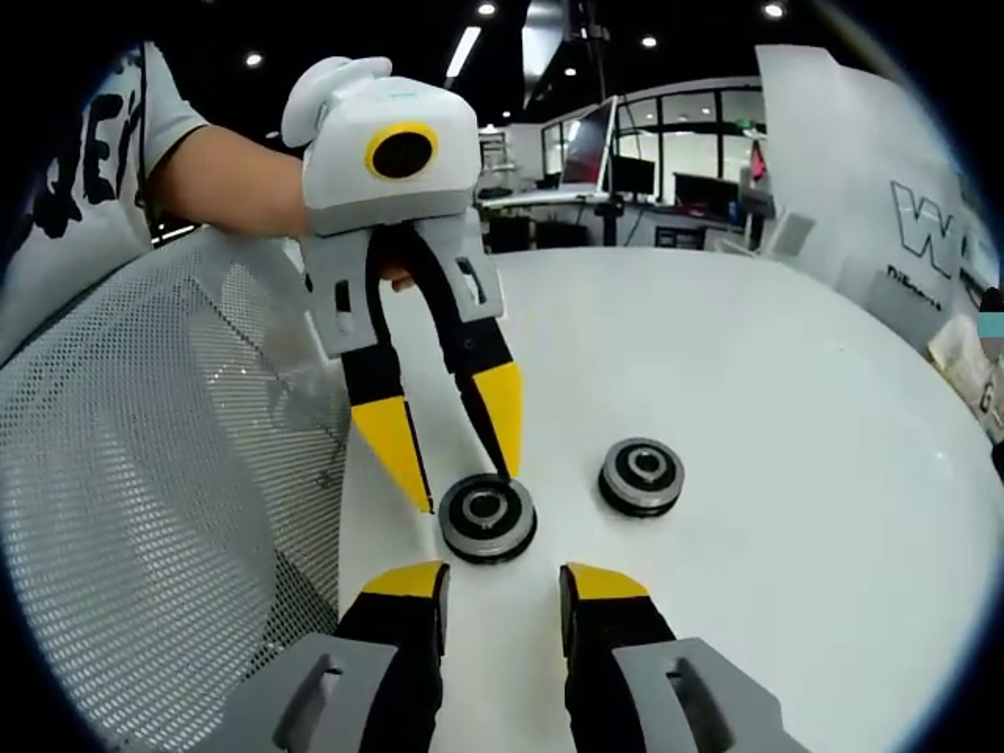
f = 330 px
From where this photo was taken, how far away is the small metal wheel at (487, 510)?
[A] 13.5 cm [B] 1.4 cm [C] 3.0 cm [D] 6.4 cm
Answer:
[A]
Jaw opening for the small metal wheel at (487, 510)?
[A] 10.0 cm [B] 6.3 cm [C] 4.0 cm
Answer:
[C]
